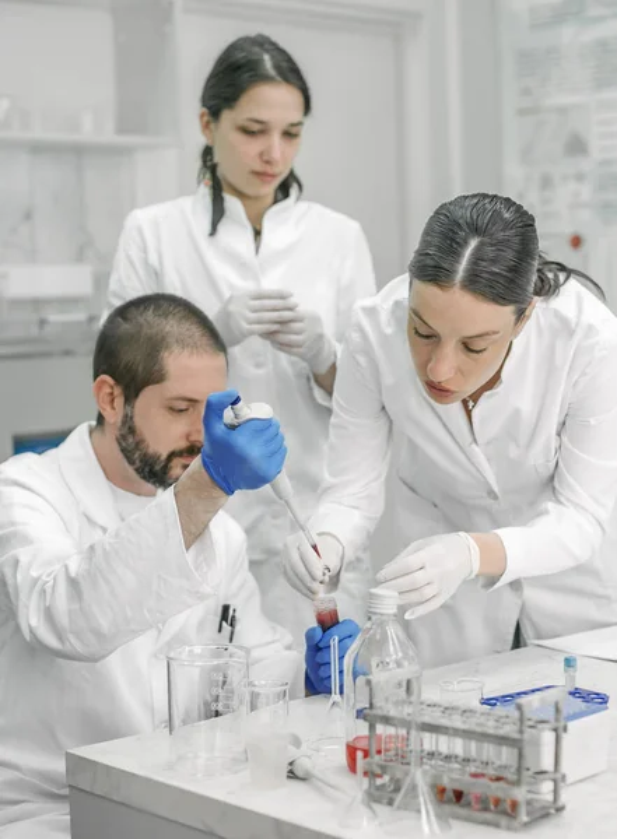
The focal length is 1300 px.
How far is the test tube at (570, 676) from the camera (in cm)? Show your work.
Edge pixels: (570, 655), (570, 692)
Actual size ≈ 4.7 cm
Size in pixels = 692 - 655 = 37 px
Distance from the camera = focal length · actual size / size in pixels = 1300 · 4.7 / 37 = 165.1 cm
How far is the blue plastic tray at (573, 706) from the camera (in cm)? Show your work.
Edge pixels: (481, 699), (608, 709)
Actual size ≈ 14.3 cm
Size in pixels = √((608 - 481)² + (709 - 699)²) = 127 px
Distance from the camera = focal length · actual size / size in pixels = 1300 · 14.3 / 127 = 146.4 cm
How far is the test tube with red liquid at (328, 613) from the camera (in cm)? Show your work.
Edge pixels: (325, 594), (325, 631)
Actual size ≈ 5.0 cm
Size in pixels = 631 - 594 = 37 px
Distance from the camera = focal length · actual size / size in pixels = 1300 · 5.0 / 37 = 175.7 cm
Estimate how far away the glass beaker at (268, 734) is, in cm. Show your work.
Edge pixels: (268, 681), (268, 788)
Actual size ≈ 11.3 cm
Size in pixels = 788 - 681 = 107 px
Distance from the camera = focal length · actual size / size in pixels = 1300 · 11.3 / 107 = 137.3 cm
